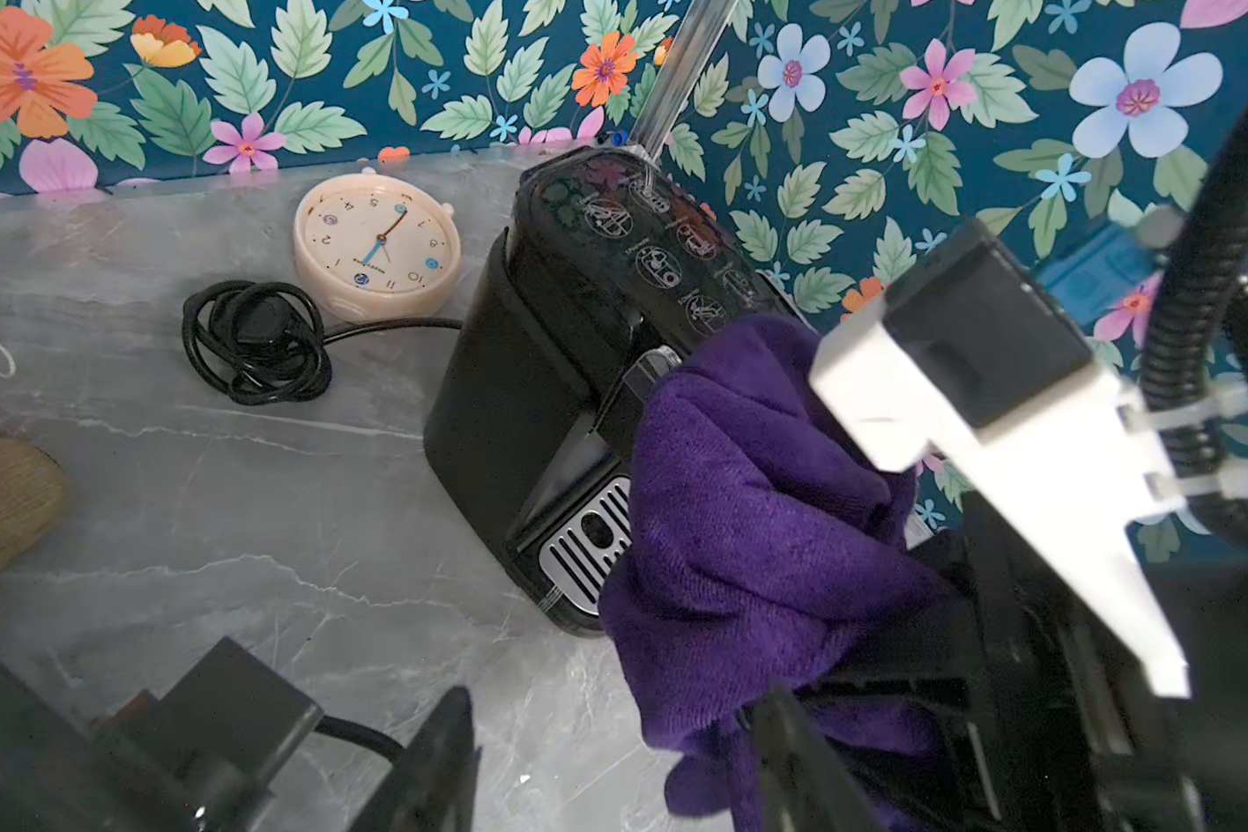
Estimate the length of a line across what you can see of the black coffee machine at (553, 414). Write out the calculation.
Actual span ≈ 25.4 cm
Opposite edges: (480, 536), (687, 195)
Span in pixels = √((687 - 480)² + (536 - 195)²) = 399 px
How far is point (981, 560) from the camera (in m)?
0.151
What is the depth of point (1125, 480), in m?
0.122
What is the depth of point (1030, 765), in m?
0.130
